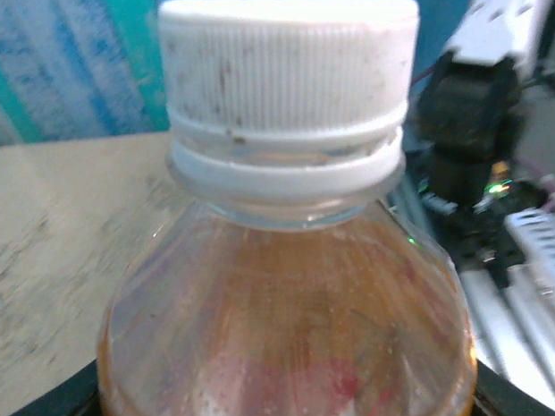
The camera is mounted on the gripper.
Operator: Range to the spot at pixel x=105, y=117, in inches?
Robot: 26.9 inches.
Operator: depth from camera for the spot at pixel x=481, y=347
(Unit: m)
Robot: 0.259 meters.
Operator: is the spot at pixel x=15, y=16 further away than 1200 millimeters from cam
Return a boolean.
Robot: False
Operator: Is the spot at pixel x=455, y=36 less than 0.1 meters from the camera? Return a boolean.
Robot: False
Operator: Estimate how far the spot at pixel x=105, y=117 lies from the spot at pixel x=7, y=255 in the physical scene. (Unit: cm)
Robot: 36.1 centimeters.
